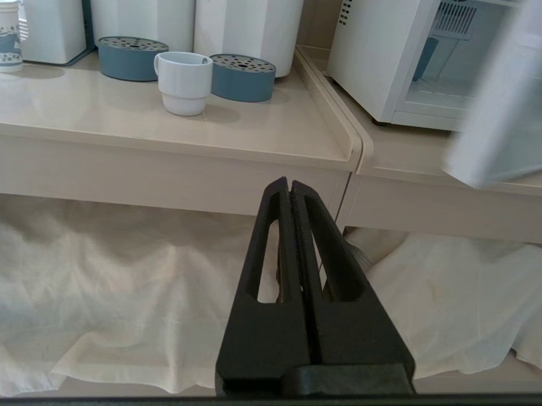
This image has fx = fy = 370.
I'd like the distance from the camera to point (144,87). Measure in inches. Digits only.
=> 24.0
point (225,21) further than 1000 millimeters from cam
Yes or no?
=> no
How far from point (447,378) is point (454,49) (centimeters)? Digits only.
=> 71.6
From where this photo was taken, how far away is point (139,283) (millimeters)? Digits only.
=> 698
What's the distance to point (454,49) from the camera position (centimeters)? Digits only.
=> 77.9
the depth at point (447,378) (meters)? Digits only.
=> 0.834
